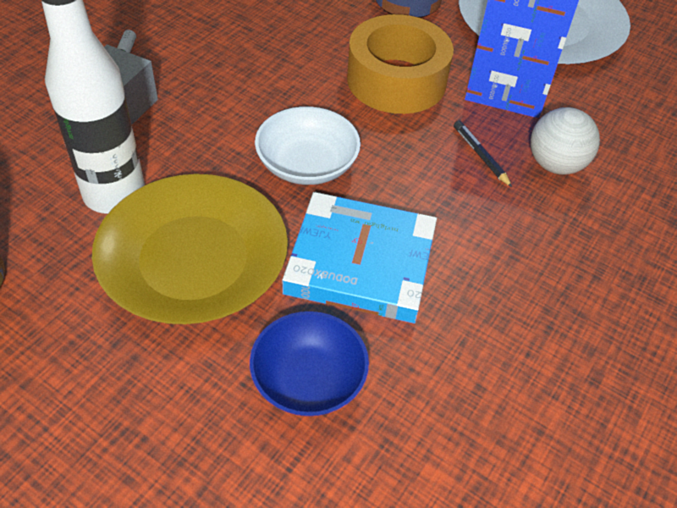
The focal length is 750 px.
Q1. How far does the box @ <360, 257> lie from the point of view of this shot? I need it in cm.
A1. 66.4

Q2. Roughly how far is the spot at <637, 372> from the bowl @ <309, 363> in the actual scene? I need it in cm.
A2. 27.6

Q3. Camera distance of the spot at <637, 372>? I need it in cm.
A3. 63.1

